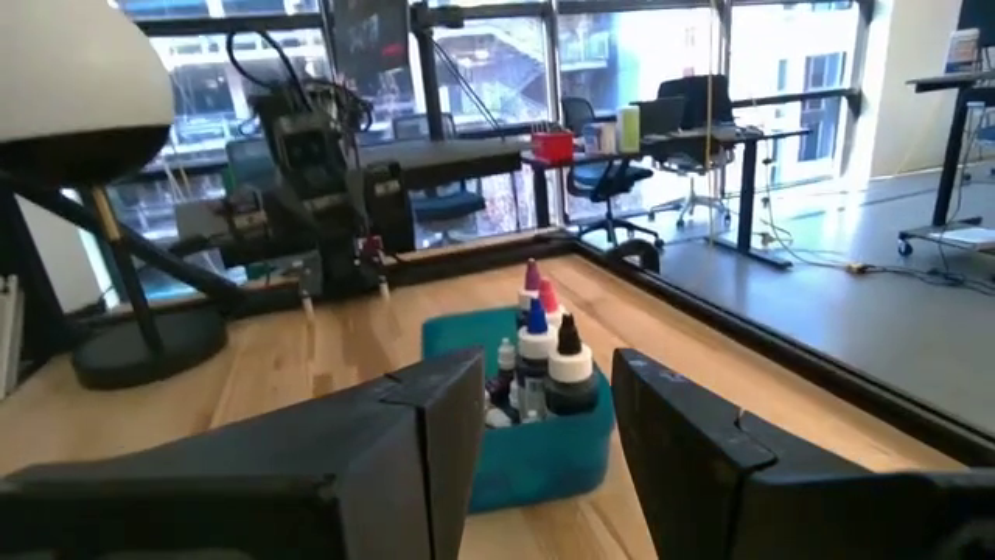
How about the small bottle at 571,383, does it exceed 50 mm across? no
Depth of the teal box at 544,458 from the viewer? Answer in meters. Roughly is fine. approximately 0.31 m
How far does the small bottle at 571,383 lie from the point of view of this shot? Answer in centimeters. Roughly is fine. approximately 31 cm
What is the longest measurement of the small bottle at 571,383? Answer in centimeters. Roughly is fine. approximately 6 cm
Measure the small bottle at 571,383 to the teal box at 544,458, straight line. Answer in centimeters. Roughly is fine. approximately 5 cm
